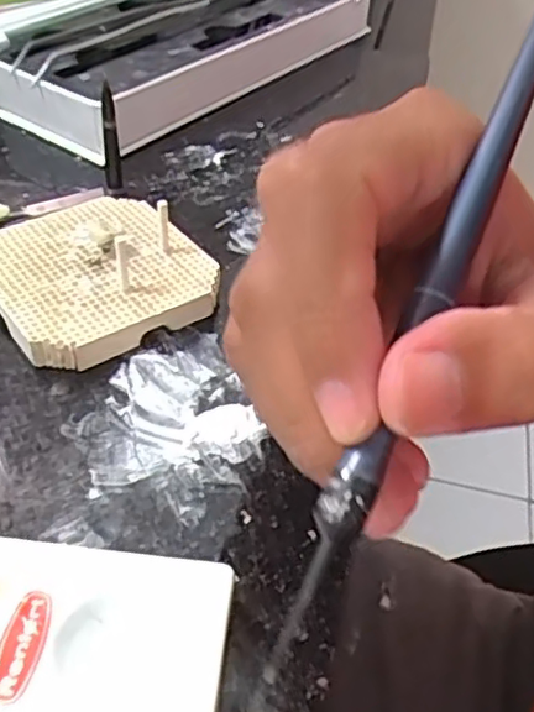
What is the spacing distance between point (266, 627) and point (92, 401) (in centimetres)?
8.2

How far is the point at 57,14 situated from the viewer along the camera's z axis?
361 millimetres

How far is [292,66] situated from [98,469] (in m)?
0.267

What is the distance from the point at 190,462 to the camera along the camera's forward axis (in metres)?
0.196

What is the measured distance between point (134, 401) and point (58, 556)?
0.191 feet

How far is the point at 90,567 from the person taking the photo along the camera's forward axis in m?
0.160

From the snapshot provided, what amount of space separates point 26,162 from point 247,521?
0.192 meters

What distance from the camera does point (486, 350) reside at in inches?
4.94

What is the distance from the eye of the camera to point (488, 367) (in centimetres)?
12.5

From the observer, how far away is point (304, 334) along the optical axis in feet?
0.419

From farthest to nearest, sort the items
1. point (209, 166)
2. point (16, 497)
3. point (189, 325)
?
point (209, 166) → point (189, 325) → point (16, 497)

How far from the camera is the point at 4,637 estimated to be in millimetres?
147

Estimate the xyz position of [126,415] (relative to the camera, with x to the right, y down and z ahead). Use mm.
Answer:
(-39, 17, 207)

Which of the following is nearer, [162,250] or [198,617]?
[198,617]

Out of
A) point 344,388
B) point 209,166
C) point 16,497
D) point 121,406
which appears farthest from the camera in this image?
point 209,166

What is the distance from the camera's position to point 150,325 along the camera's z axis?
22.4 centimetres

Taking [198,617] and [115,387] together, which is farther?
[115,387]

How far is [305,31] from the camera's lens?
14.96 inches

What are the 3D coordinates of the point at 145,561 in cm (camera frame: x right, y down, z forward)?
(-2.6, 4.5, 16.2)

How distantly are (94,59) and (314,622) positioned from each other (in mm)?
253

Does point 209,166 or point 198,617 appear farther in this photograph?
point 209,166

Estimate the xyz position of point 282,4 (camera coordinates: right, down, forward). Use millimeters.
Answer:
(8, -183, 391)
